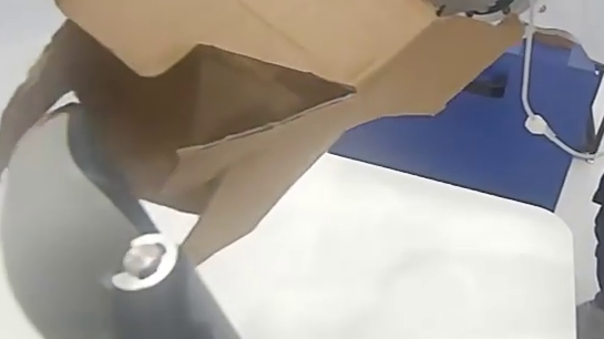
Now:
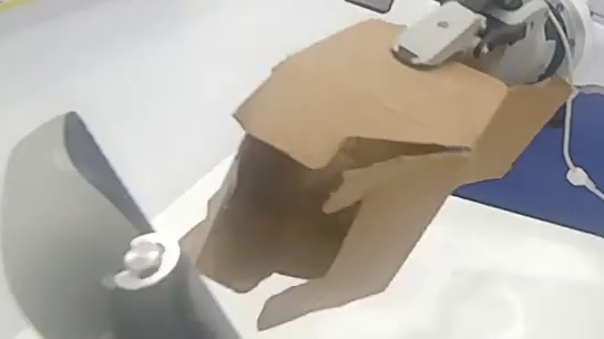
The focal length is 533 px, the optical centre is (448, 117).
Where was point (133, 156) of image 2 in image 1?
hidden
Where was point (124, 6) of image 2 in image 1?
out of view
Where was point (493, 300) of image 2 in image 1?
[436, 277]
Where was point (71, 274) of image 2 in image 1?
on the gripper
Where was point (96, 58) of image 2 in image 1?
[11, 36]
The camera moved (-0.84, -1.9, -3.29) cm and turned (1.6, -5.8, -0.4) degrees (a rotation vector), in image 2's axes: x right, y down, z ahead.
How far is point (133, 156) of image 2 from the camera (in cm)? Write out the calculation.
Match in image 1: hidden, so can't triangulate
Depth ≈ 182.4 cm
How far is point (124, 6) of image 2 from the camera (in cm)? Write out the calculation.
Match in image 1: out of view, so can't triangulate
Depth ≈ 294.0 cm
